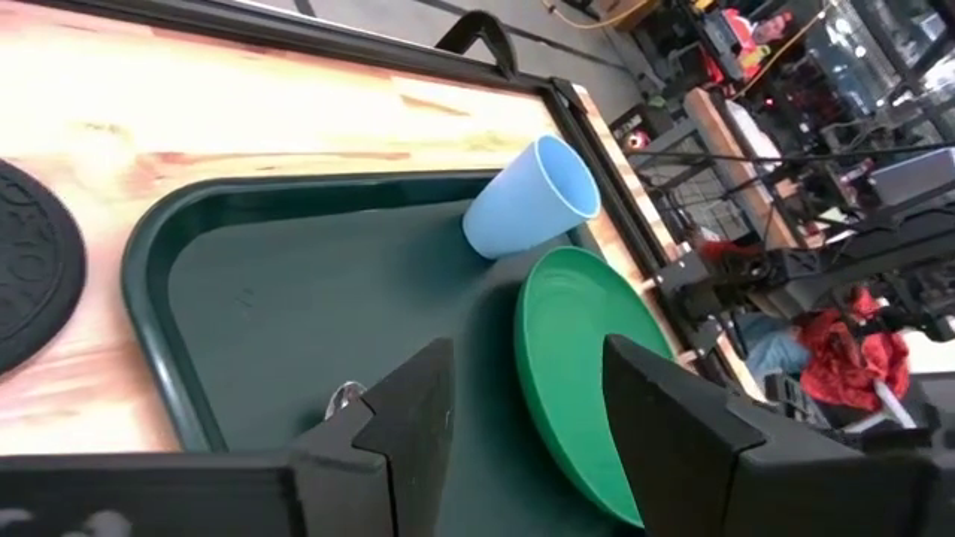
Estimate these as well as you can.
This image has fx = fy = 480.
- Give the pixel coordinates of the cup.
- (525, 200)
